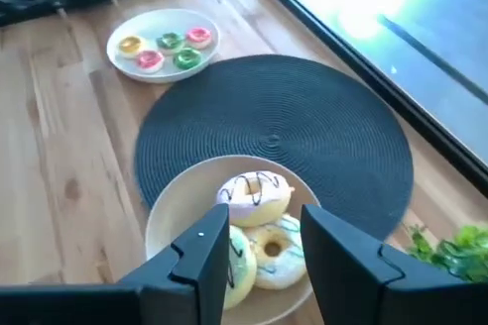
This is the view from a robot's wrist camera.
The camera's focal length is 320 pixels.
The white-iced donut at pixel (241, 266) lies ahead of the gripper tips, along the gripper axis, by 15.2 centimeters.
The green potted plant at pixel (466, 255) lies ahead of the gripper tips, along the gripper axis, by 9.5 centimeters.
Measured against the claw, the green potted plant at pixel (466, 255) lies right.
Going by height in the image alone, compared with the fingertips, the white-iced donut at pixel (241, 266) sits lower.
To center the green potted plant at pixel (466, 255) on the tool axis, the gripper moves 15.3 centimeters right and 8.7 centimeters down.
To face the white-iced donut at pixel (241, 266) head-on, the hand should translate 0.8 centimeters left and 14.1 centimeters down.
